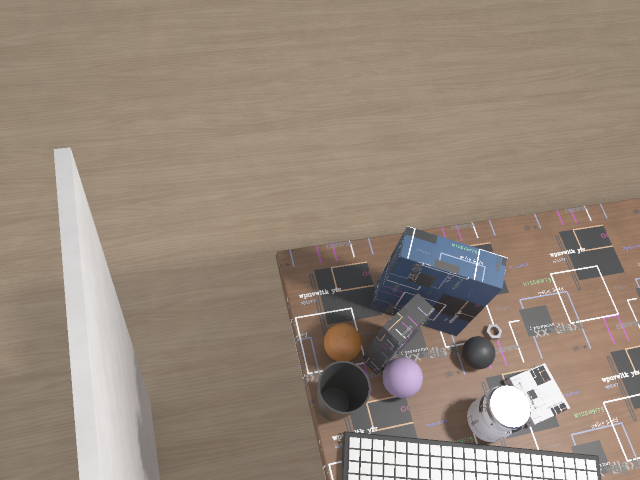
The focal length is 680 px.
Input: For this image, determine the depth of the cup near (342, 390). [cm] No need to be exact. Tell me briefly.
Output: Estimated at 114 centimeters.
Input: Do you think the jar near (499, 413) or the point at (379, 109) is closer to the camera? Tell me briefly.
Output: Pretty sure it's the jar near (499, 413).
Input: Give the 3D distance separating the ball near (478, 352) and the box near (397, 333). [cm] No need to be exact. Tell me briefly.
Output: approx 20 centimeters
